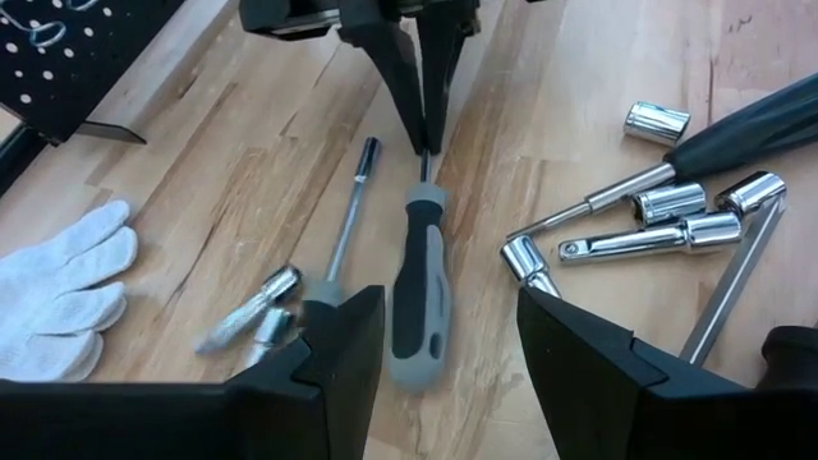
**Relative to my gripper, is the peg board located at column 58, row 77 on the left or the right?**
left

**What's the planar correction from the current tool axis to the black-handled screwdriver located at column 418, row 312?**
left 8 millimeters, down 41 millimeters

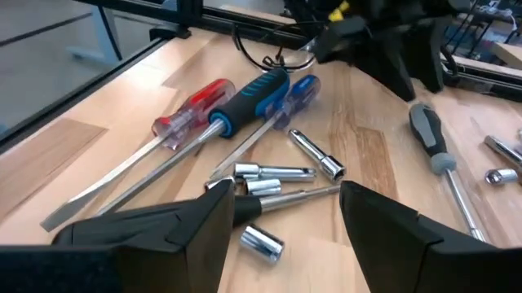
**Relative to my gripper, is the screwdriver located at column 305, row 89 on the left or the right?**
right

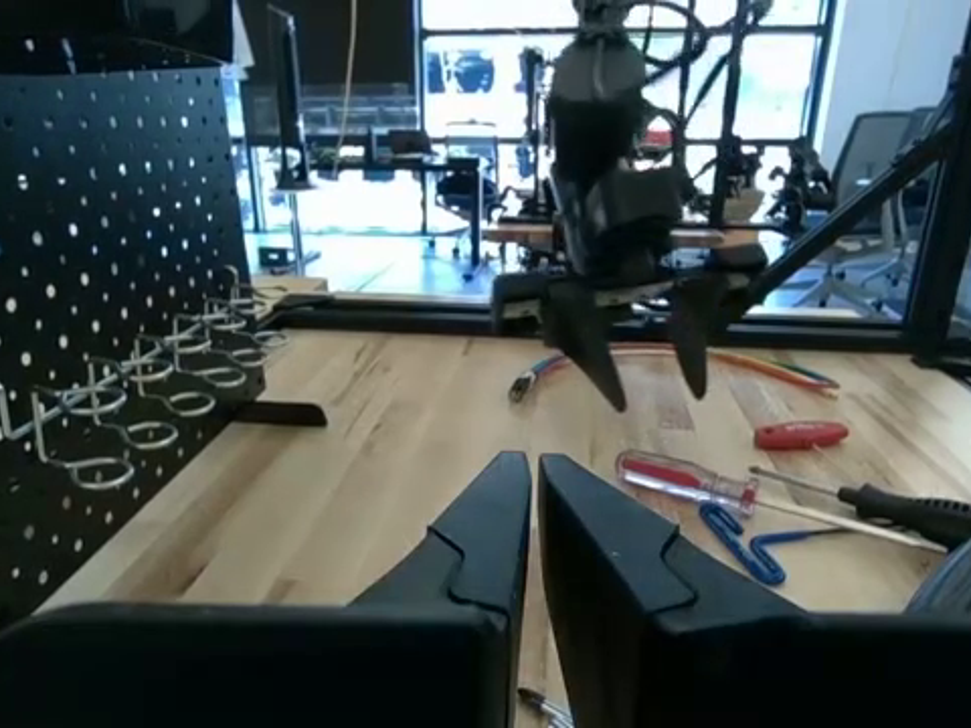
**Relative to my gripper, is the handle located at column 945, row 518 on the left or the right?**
right

